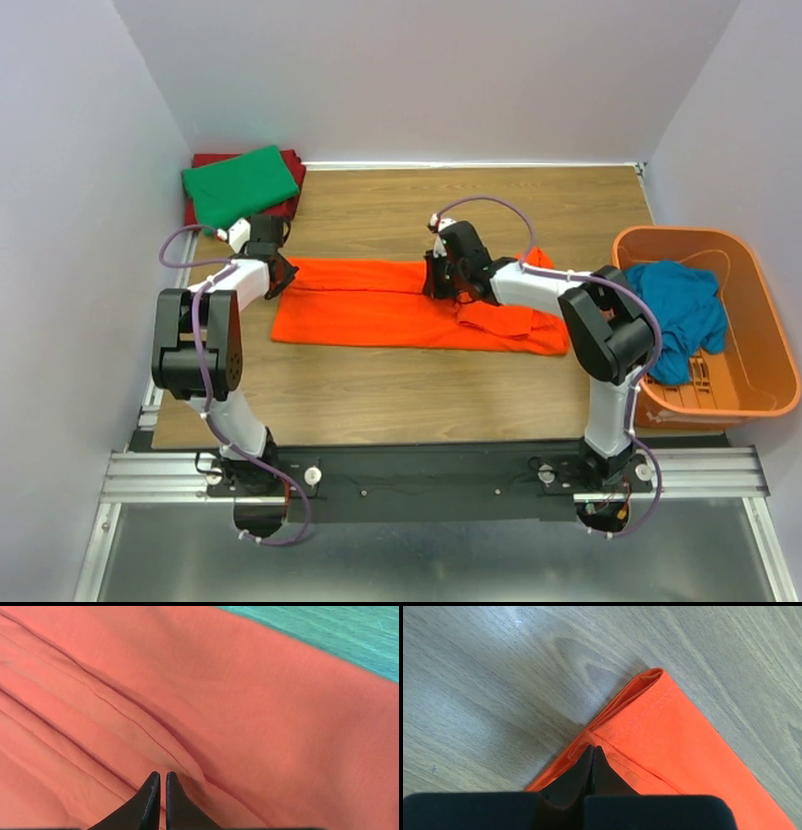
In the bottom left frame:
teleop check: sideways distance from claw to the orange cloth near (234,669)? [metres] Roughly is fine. right by 0.04 m
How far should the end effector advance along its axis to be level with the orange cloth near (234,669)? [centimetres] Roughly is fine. 4 cm
